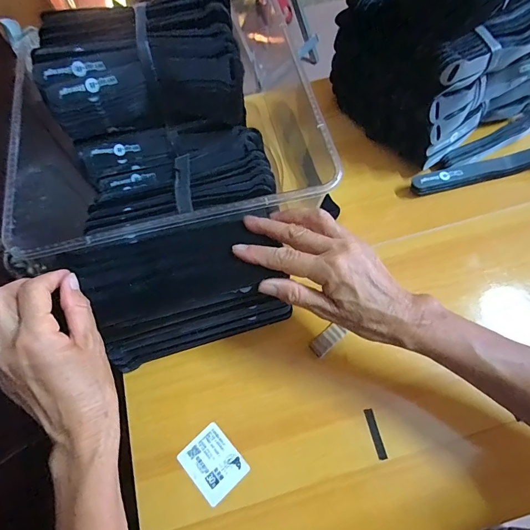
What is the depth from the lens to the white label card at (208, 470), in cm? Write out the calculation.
Opposite edges: (193, 439), (233, 489)
Physical size across the view: about 6.4 cm
Size in pixels = sqrt((233 - 193)^2 + (489 - 439)^2) = 64 px
Focal length: about 360 px
Depth = focal length * physical size / size in pixels = 360 * 6.4 / 64 = 36.0 cm
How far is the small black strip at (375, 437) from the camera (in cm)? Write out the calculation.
Opposite edges: (367, 408), (383, 460)
Physical size across the view: about 5.5 cm
Size in pixels = sqrt((383 - 367)^2 + (460 - 408)^2) = 54 px
Depth = focal length * physical size / size in pixels = 360 * 5.5 / 54 = 36.7 cm
